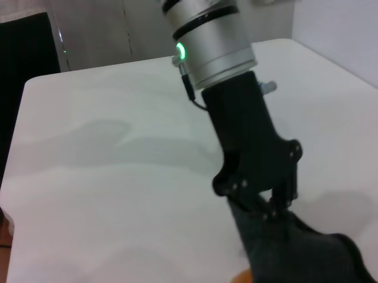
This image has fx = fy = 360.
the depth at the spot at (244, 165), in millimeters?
269 mm.

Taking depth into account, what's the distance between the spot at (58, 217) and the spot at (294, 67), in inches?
Roughly 20 in.

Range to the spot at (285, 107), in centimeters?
Roughly 57 cm from the viewpoint.

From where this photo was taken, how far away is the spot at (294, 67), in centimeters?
I'd say 70 cm.

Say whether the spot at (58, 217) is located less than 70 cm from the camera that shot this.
yes

